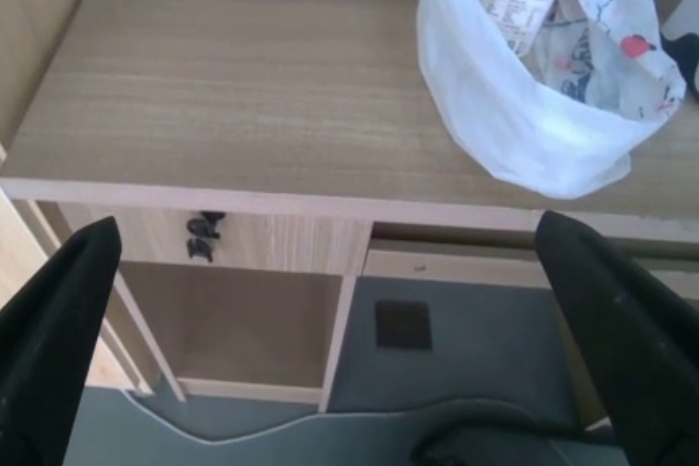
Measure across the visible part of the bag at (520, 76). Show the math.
Real span ≈ 19.6 cm
Opposite edges: (424, 76), (680, 76)
Span in the image = 680 − 424 = 256 px
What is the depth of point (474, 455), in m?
0.997
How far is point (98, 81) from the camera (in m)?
0.498
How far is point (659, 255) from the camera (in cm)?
50.2
